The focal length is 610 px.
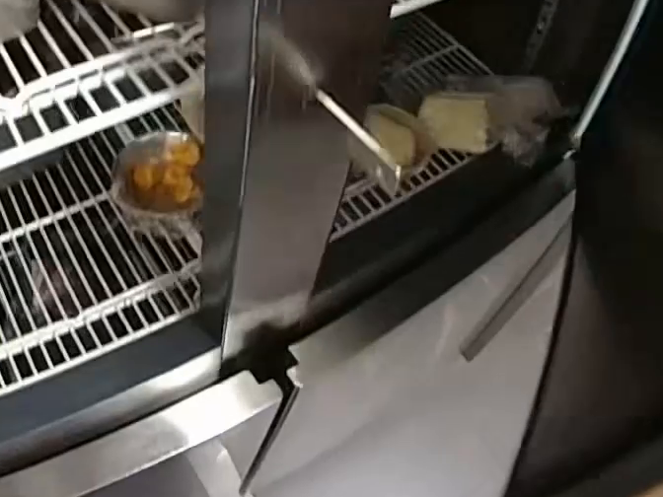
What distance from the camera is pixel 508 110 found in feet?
2.647

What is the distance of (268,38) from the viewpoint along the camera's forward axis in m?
0.303

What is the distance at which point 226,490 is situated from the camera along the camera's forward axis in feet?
4.785

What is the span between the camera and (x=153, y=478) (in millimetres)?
1124

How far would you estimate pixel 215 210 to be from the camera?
0.450m

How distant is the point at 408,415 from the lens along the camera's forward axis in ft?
4.859

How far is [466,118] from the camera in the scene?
2.563 feet
